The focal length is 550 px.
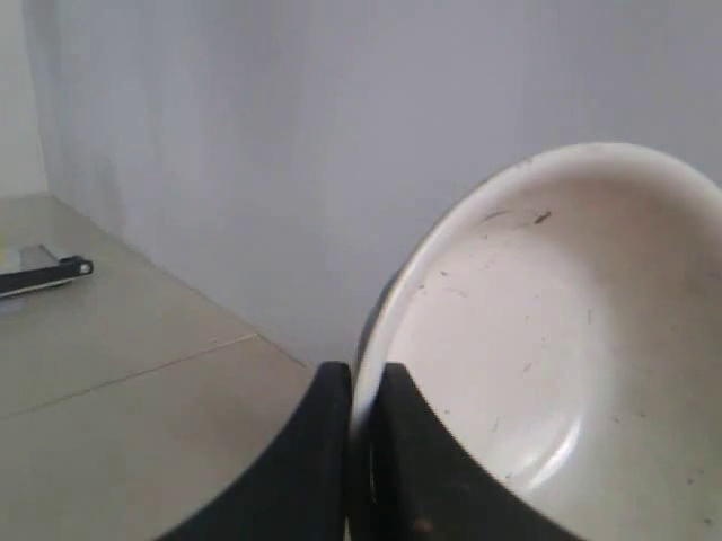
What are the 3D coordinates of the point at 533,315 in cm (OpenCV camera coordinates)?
(4.8, 1.8, 15.3)

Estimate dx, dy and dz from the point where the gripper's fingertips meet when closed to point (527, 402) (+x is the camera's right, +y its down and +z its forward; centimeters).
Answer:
(4.6, 1.0, 3.7)

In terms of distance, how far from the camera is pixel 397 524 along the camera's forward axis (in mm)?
63

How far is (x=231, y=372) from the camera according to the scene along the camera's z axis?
2.123 ft

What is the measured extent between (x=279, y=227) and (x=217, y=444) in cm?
25.6

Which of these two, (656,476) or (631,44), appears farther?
(631,44)

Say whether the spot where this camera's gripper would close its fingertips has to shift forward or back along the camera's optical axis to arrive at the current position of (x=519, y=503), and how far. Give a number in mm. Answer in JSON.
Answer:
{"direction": "back", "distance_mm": 51}

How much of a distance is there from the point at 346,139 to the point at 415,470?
48.7cm

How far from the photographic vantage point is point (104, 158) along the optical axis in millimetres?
1088

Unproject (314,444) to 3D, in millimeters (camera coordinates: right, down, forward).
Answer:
(-7, 29, 83)

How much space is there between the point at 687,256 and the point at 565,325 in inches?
1.39

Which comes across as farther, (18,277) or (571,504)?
(18,277)

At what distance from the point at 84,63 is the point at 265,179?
623 mm

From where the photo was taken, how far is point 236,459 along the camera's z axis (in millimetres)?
502

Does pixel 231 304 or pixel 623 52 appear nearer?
pixel 623 52

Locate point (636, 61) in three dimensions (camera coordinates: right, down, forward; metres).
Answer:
(0.166, -0.111, 0.334)

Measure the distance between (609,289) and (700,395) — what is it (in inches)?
1.43

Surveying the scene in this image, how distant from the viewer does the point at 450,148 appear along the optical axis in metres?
0.446

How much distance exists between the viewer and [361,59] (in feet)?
1.670

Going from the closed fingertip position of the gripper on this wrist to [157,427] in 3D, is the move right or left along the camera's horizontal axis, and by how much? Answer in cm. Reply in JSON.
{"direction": "left", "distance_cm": 19.8}

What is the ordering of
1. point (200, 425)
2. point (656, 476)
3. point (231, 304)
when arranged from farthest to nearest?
1. point (231, 304)
2. point (200, 425)
3. point (656, 476)

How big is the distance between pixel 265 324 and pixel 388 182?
31.4 cm

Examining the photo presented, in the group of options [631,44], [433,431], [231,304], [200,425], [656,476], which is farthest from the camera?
[231,304]

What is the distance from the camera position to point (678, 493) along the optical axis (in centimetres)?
14.7

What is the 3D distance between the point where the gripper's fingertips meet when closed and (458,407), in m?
0.039

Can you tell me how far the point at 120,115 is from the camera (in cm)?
97.6

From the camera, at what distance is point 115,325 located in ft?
2.534
